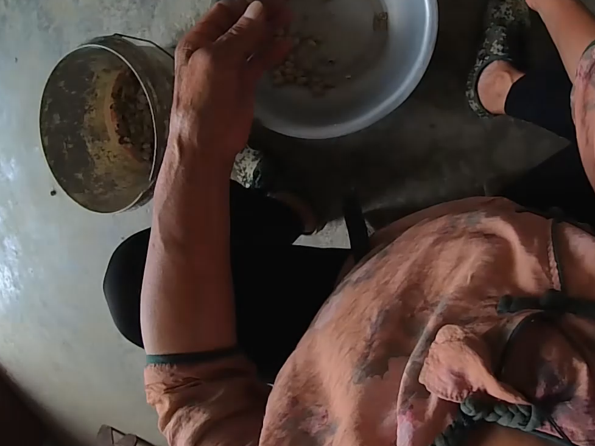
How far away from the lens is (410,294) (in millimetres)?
248

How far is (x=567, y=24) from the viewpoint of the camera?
11.07 inches

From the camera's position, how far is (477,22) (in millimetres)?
548

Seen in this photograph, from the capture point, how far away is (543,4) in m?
0.314

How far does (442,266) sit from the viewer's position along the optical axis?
0.249 meters

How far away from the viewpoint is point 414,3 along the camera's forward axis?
486 millimetres

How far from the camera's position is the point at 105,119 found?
2.232 feet

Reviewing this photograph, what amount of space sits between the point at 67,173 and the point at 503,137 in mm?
829

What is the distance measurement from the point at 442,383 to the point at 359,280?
0.422 ft

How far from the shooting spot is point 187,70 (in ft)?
0.758

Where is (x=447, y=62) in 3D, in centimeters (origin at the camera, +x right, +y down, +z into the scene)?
(26.6, -29.5, 59.8)

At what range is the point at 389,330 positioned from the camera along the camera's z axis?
0.234 meters

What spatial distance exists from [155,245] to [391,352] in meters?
0.185

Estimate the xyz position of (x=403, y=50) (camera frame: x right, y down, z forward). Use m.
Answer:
(0.161, -0.277, 0.537)

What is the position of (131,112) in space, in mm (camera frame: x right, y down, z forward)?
(-346, -204, 678)
